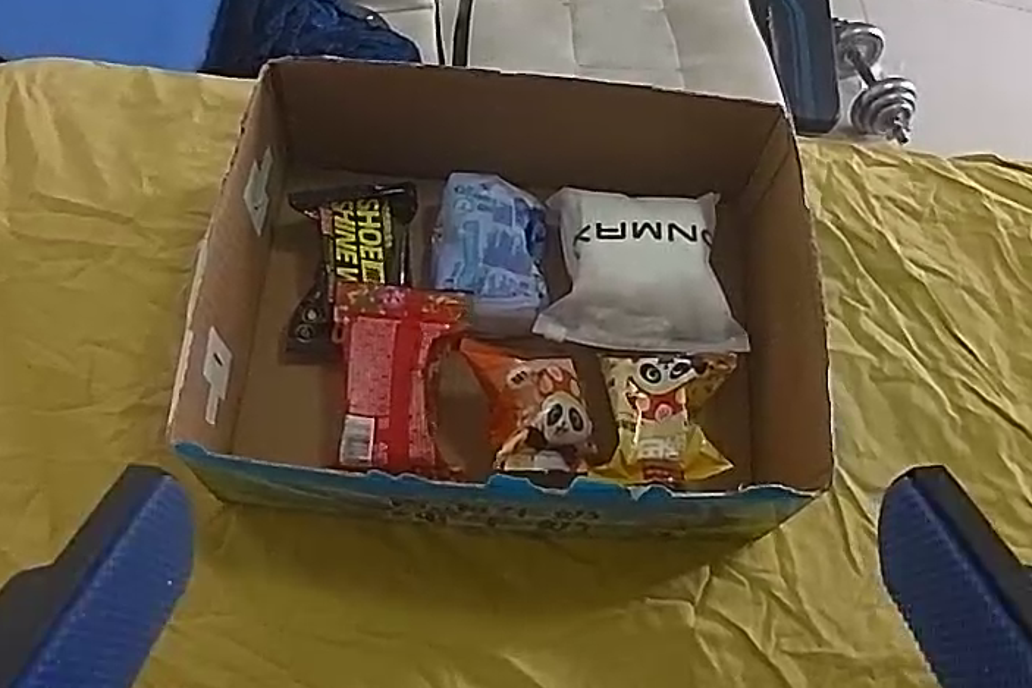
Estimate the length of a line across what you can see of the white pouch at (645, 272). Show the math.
True span: about 9.6 cm
Endpoints: (640, 354), (650, 197)
Span in the image = sqrt((650 - 640)^2 + (354 - 197)^2) = 157 px
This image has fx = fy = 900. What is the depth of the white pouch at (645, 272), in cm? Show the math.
Depth = focal length * true span / span in the image = 900 * 9.6 / 157 = 55.0 cm
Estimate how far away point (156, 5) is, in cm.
87.8
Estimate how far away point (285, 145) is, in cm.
58.8
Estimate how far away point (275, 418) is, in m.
0.515
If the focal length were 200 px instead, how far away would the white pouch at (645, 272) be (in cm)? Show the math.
Depth = focal length * true span / span in the image = 200 * 9.6 / 157 = 12.2 cm
